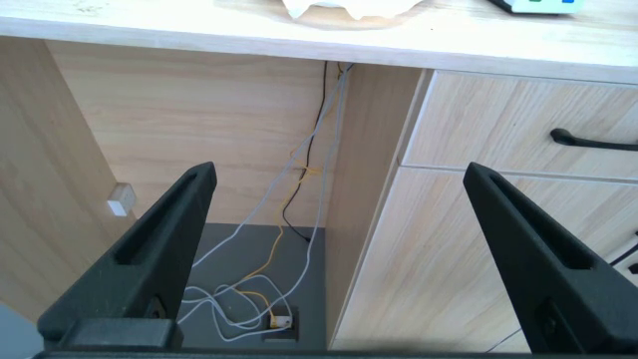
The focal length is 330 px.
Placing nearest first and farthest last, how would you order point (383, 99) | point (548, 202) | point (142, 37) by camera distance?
point (142, 37) → point (548, 202) → point (383, 99)

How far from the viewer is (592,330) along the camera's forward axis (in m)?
0.069

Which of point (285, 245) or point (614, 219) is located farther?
point (285, 245)

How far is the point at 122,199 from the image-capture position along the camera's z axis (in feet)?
3.669

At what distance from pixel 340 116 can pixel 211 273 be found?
0.720m

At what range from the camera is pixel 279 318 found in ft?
3.597

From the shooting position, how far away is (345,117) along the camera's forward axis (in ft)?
2.908

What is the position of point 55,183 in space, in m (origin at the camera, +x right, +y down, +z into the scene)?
(-0.691, -0.007, 0.865)

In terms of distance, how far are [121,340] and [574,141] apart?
1.255 ft

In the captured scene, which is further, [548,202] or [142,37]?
[548,202]

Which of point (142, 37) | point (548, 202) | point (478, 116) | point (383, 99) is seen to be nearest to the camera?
point (142, 37)

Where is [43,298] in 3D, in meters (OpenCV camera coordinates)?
(-0.718, 0.291, 0.863)

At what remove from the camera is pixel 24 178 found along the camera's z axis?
77.6 cm

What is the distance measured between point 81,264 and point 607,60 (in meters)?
1.238

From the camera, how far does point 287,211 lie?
1.267 m

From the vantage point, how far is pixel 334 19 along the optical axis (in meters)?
0.298

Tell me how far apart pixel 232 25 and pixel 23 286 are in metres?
0.915

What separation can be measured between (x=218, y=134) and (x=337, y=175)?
378mm

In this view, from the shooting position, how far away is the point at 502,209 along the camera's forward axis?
10.6 cm

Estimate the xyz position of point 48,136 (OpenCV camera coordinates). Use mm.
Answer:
(-684, -127, 834)

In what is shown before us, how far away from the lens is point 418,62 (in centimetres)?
27.9

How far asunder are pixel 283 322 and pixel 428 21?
39.58 inches
